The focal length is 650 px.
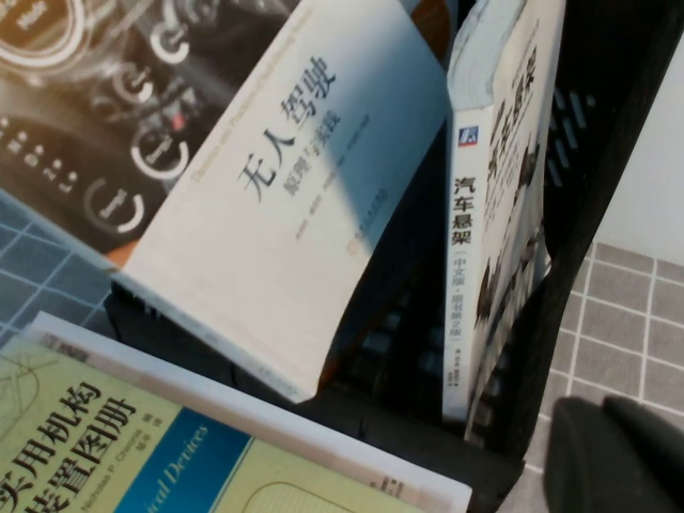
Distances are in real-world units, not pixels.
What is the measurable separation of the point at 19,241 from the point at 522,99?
1.281 ft

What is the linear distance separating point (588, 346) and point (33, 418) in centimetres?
37.9

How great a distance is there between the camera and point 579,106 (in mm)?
472

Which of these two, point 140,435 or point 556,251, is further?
point 556,251

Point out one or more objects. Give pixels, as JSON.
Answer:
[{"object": "book", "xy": [290, 203]}, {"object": "stand", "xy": [597, 203]}]

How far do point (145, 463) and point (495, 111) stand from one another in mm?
248

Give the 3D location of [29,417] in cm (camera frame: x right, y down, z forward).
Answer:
(-16.9, 8.0, 35.6)

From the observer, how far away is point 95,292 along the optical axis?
481 mm

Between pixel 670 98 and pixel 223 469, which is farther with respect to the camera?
pixel 670 98

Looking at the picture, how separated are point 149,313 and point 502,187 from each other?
21.4cm

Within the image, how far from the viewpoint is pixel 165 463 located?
1.128 ft

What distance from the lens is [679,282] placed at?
21.16 inches

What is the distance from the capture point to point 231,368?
383 mm

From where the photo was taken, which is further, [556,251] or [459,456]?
[556,251]

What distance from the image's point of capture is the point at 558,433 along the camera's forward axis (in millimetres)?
112

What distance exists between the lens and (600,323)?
0.506m

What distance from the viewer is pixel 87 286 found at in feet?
1.583

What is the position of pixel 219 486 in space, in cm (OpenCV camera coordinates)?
(-6.2, 11.2, 33.8)
